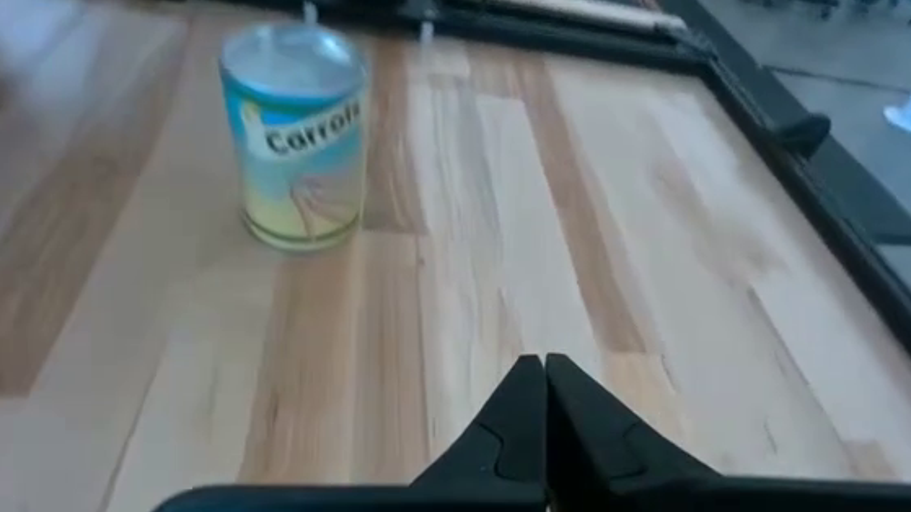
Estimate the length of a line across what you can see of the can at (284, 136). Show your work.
Actual span: about 6.4 cm
Edge pixels: (236, 143), (365, 127)
Apparent span = sqrt((365 - 236)^2 + (143 - 127)^2) = 130 px
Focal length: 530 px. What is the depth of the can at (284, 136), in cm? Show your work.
Distance = focal length * actual span / apparent span = 530 * 6.4 / 130 = 26.1 cm
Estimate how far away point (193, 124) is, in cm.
36.0
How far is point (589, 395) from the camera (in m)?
0.084
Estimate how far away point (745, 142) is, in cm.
51.6
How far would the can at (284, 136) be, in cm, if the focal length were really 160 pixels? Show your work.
Distance = focal length * actual span / apparent span = 160 * 6.4 / 130 = 7.9 cm
